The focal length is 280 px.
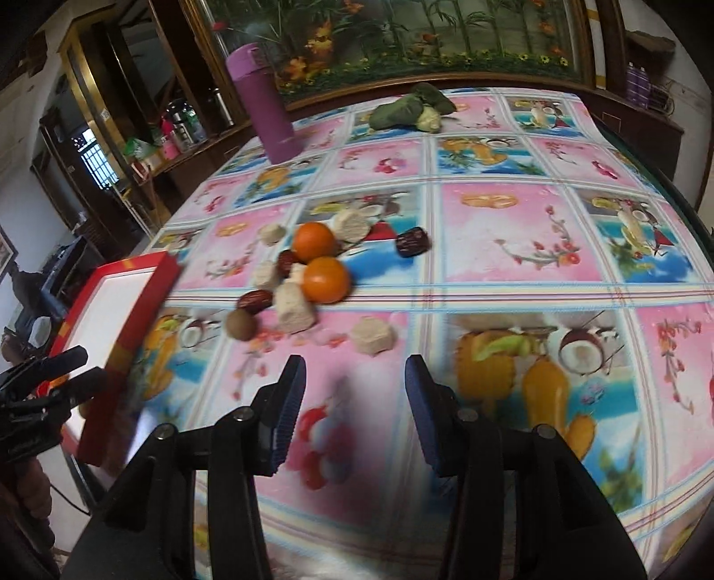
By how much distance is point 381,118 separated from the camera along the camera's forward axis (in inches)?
14.81

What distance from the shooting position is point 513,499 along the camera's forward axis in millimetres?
81

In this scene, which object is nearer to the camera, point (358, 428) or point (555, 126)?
point (358, 428)

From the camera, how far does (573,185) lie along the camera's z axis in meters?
0.20

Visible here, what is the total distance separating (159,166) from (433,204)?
79.56 inches

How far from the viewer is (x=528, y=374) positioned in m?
0.12

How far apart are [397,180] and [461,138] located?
14.5 centimetres

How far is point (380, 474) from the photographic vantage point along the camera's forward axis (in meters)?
0.11

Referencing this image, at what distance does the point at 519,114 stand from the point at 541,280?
1.232ft

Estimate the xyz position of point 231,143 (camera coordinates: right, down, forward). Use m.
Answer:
(-0.670, -0.827, 1.236)

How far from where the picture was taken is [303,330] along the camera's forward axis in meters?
0.18

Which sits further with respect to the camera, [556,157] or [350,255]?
[556,157]

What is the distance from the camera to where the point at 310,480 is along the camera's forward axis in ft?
0.38

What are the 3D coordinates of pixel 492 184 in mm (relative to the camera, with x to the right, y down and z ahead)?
(135, -107, 227)

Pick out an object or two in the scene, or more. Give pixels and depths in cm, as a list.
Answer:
- kiwi [241, 325]: 17.9 cm
- purple flask [263, 107]: 34.4 cm
- pale block [373, 335]: 14.7 cm

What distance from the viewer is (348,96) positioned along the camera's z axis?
3.283 ft

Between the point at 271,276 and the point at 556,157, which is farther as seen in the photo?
the point at 556,157

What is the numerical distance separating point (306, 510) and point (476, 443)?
0.318ft
